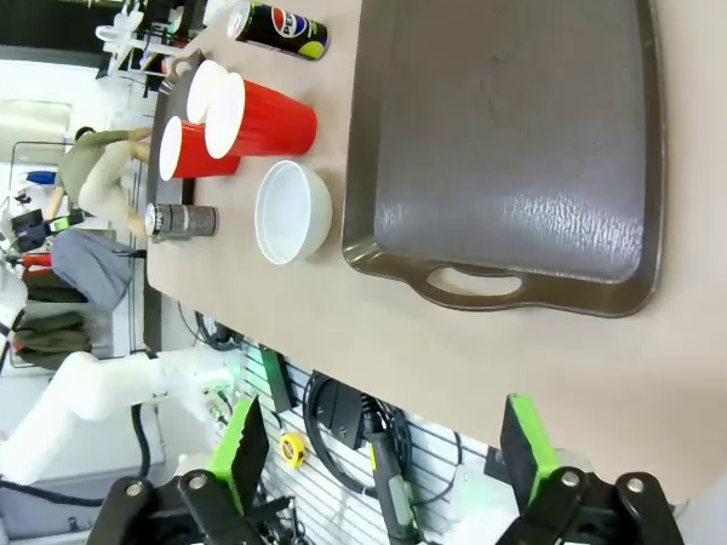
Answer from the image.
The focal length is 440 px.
the spot at pixel x=573, y=49 z distance from camera	26.7cm.
nearer the camera, the spot at pixel x=366, y=286 or the spot at pixel x=321, y=395	The spot at pixel x=366, y=286.
the spot at pixel x=533, y=194 range from camera	30.1cm.
